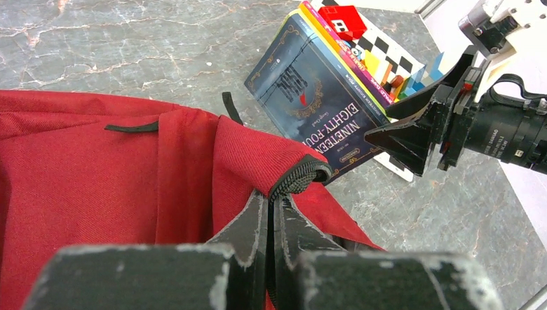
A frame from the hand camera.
> how far behind the spot at (71,190), depth-wise, is the spot at (19,34) (millimeters)?
approx. 64 mm
> Work out how far the spot at (36,170) is from the camera's viewpoint. (Unit: millimeters)
approx. 308 mm
> How far back from the lens is the spot at (339,177) (millimeters)?
approx. 498 mm
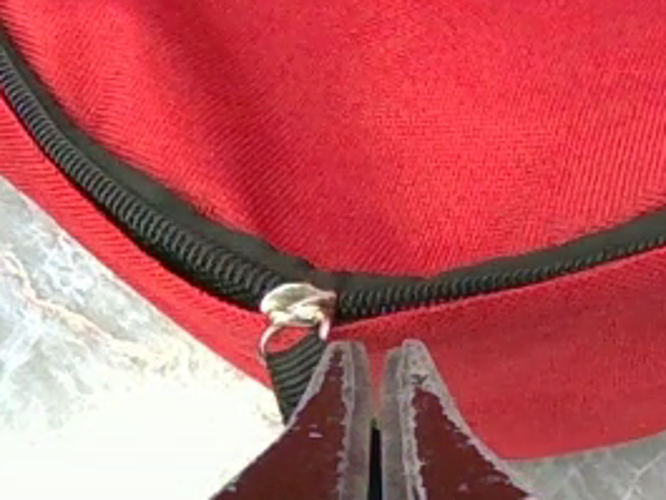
> Work out how far the spot at (28,111) is from the camera's viewpoint. (Unit: millimeters)
approx. 198 mm
> How far back from the lens is the spot at (501,345) (millimeters)?
approx. 180 mm
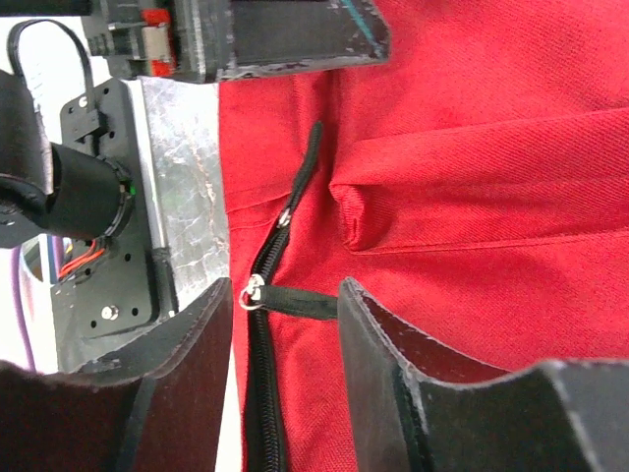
> Work out how far the spot at (207,444) is from the camera's viewpoint. (Unit: millimeters)
approx. 98 mm
> How far back from the lens is the spot at (286,392) (millimeters)?
approx. 183 mm
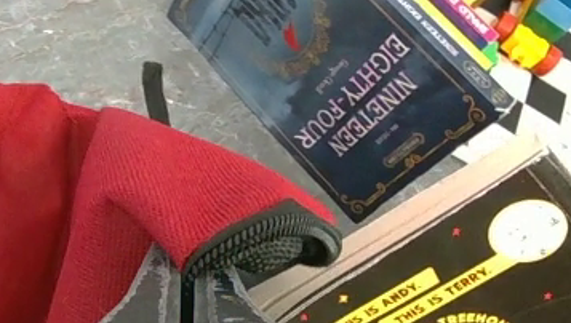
> Work out how far the spot at (93,59) is from the camera's viewpoint. (Unit: millimeters)
approx. 476 mm
> How far back from the lens is the spot at (432,112) (millimeters)?
approx. 427 mm
